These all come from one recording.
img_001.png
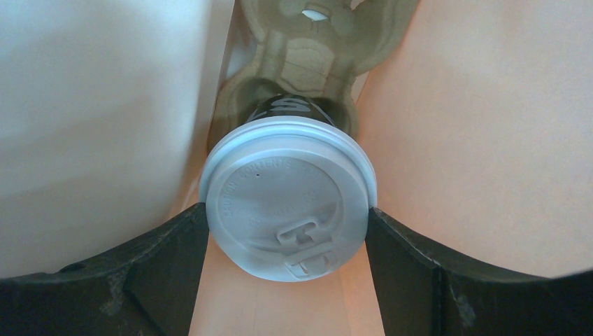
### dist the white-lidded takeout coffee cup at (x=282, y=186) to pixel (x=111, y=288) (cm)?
7.7

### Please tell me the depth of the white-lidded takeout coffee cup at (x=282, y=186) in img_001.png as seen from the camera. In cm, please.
13.2

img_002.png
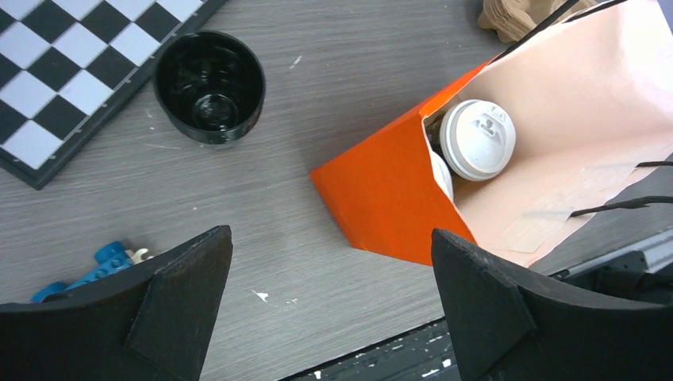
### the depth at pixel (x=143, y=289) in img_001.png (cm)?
8.0

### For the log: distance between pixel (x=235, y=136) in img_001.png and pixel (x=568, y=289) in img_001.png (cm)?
11.2

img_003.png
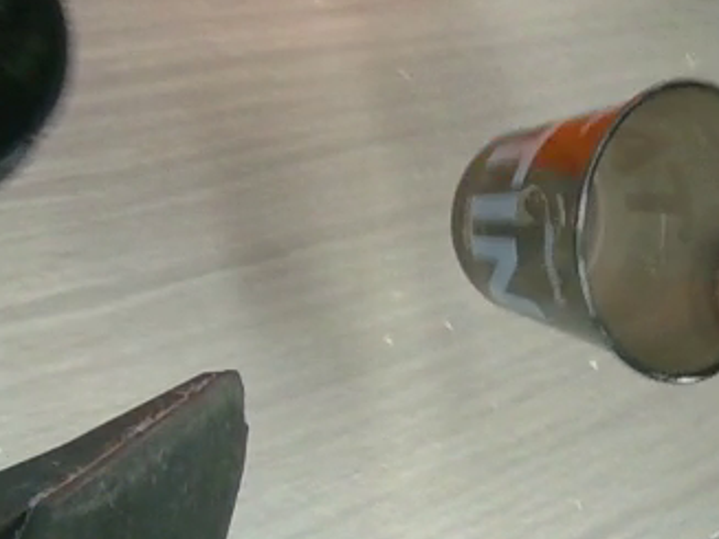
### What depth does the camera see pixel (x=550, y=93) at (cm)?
53.5

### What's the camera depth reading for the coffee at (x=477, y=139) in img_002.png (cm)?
36.6

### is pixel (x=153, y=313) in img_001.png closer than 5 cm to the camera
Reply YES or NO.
NO

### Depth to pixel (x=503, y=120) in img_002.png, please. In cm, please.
37.3

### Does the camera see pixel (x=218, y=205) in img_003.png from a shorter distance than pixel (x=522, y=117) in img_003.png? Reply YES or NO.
YES

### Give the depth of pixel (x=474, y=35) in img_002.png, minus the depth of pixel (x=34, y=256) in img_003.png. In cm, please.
11.2

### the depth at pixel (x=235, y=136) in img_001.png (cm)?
12.9

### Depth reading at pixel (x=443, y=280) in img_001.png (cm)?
7.0

